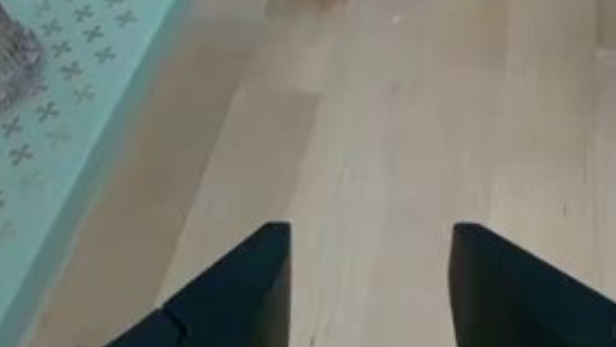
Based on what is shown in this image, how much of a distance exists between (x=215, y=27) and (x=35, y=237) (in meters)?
0.248

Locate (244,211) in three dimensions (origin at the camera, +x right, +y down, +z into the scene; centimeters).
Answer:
(-3.1, 1.8, 34.4)

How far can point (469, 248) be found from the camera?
0.321 ft

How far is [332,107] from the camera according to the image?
37.5 cm

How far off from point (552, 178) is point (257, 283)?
11.28 inches

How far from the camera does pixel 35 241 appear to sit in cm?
18.7

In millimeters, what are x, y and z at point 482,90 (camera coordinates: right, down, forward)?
(93, -45, 373)

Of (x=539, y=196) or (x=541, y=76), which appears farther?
(x=541, y=76)

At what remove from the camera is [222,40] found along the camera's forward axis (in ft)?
1.334

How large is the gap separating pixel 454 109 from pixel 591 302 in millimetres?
296

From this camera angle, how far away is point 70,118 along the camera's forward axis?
0.209 meters

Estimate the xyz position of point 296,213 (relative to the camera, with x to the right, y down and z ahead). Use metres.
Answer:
(-0.006, 0.019, 0.342)

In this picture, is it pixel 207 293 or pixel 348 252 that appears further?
pixel 348 252

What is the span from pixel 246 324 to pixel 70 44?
0.587 feet

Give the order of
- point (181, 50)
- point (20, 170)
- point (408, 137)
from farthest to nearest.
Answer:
1. point (181, 50)
2. point (408, 137)
3. point (20, 170)

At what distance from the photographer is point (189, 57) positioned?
40.1 centimetres

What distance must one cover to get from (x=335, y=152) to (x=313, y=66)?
60 mm

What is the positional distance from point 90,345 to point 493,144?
0.214m

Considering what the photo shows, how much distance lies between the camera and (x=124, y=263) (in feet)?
1.099

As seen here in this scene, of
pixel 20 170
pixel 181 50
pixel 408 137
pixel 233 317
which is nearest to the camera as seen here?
pixel 233 317

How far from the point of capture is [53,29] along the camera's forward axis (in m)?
0.230

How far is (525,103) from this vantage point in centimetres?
36.6

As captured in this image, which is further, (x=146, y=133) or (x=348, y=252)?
(x=146, y=133)
